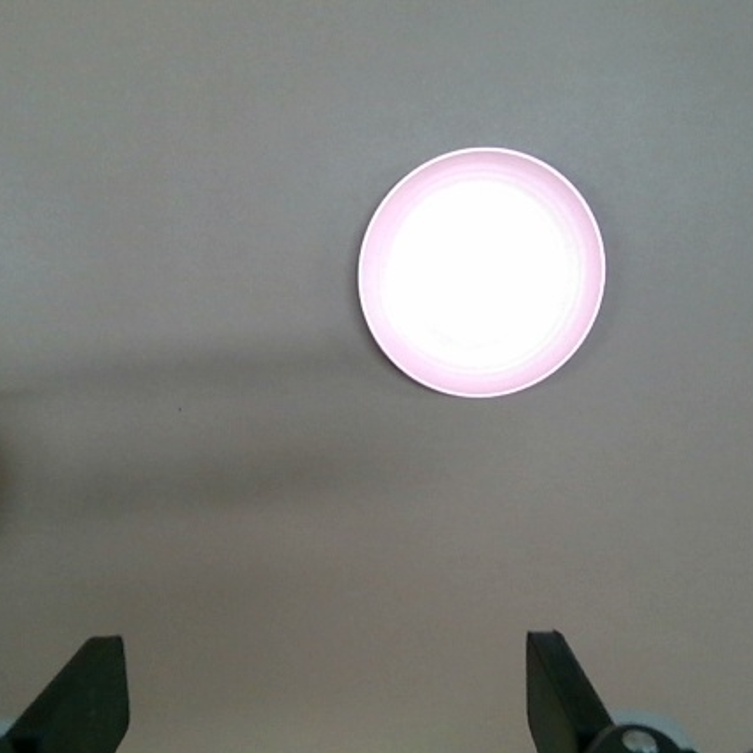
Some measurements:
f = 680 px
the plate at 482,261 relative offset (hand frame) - right 10 centimetres, then up 12 centimetres, then forward 40 centimetres
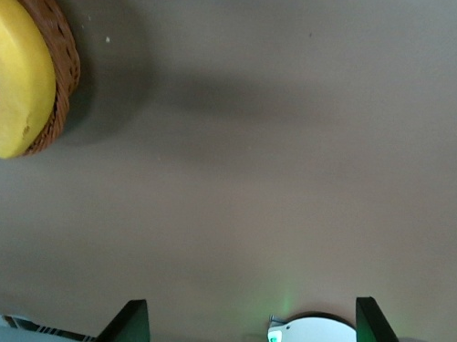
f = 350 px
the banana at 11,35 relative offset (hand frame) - left 19 centimetres, then up 15 centimetres, then forward 12 centimetres
